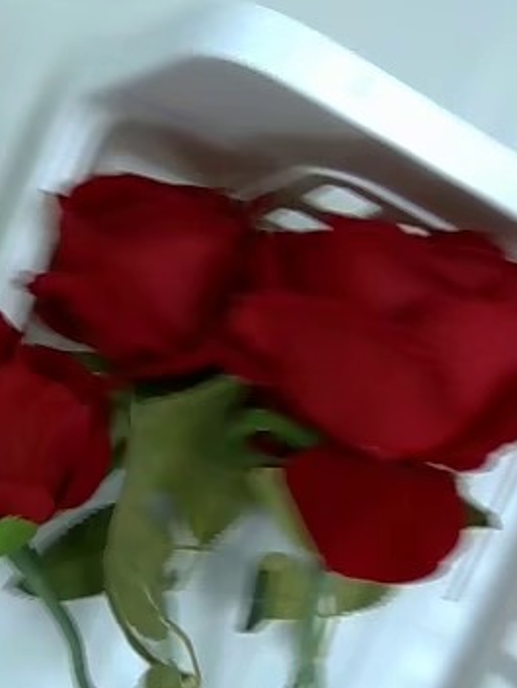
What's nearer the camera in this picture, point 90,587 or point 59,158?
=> point 59,158
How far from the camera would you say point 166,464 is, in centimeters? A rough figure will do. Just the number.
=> 23
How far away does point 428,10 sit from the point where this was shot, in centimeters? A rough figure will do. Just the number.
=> 32
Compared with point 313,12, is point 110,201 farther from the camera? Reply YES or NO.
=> NO
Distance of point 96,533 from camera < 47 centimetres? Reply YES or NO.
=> YES
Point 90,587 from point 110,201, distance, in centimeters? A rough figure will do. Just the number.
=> 14
